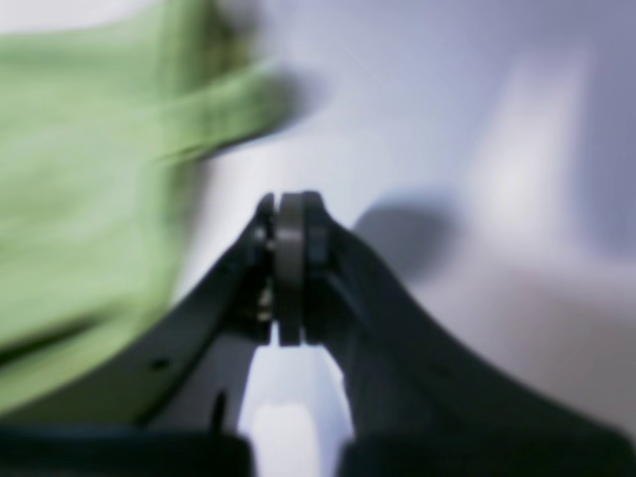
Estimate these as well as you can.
The blurred shirt at column 5, row 199 and the spot at pixel column 554, row 238: which one is nearer to the camera?
=> the spot at pixel column 554, row 238
How far does the spot at pixel column 362, row 228 lie from the point of view of this shot? [centimeters] Round it. Spell it out.
=> fifteen centimetres
Compute the depth of the spot at pixel column 456, row 315 in camera coordinates. [centimeters] Round it. Spell it out.
=> thirteen centimetres
How far does the camera sit from the spot at pixel column 619, row 351? [centimeters] Round it. Spell it out.
=> twelve centimetres
Does the spot at pixel column 75, row 334 or the spot at pixel column 379, row 417 sit farther from the camera?
=> the spot at pixel column 75, row 334
depth of the spot at pixel column 596, row 342
[centimeters] Round it. Spell it out.
=> thirteen centimetres
If you measured straight from the spot at pixel column 619, row 351 to the blurred shirt at column 5, row 199 with a ruler, what would you get? [centimeters] Round it. Spell it out.
=> twenty-seven centimetres
